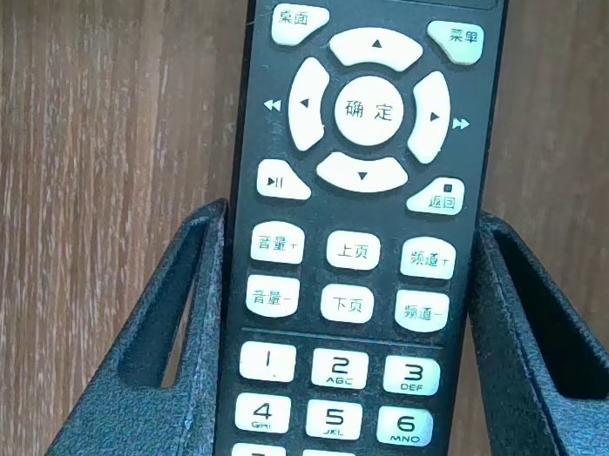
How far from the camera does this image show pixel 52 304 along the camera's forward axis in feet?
0.529

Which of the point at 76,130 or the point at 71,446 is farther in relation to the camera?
the point at 76,130

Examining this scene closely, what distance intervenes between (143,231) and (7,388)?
64mm

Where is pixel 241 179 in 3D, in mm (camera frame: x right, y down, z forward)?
(-12, -9, 108)

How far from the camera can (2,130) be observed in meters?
0.153

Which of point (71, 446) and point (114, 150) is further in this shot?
point (114, 150)

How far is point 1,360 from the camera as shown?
0.536ft

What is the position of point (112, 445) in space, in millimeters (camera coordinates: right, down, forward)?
(-23, 27, 68)

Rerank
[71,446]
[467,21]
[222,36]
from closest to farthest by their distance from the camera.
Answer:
[71,446], [467,21], [222,36]

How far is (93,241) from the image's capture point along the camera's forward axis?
15.7cm

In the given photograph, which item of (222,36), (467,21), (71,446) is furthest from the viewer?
(222,36)

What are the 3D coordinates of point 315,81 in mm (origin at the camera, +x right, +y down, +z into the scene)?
(2, -27, 106)

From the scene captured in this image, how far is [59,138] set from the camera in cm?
15.3

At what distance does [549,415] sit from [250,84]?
7.4 cm

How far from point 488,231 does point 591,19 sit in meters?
0.073

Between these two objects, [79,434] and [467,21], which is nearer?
[79,434]

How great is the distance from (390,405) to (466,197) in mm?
42

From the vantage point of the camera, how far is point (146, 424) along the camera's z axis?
7.2 cm

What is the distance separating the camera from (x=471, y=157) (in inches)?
4.17

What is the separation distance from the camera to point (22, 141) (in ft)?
0.504

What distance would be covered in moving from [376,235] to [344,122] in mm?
22

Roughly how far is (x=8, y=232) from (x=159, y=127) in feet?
0.175

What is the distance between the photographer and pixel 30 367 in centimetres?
16.4
